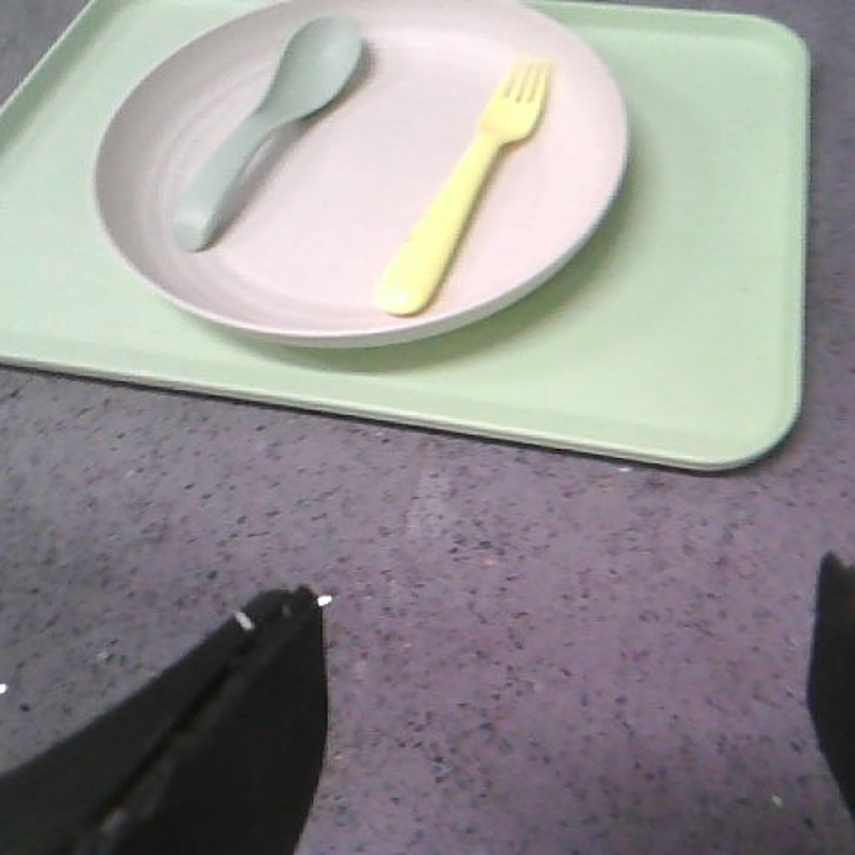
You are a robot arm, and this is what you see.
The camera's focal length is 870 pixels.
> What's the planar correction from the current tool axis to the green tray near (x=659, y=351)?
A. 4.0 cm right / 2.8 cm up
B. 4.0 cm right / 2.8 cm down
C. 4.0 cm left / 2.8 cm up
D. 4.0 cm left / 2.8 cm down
B
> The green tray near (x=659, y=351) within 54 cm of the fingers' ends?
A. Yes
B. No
A
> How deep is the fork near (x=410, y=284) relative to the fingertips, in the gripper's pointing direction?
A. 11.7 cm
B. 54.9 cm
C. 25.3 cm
C
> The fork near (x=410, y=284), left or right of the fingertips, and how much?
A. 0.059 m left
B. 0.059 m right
A
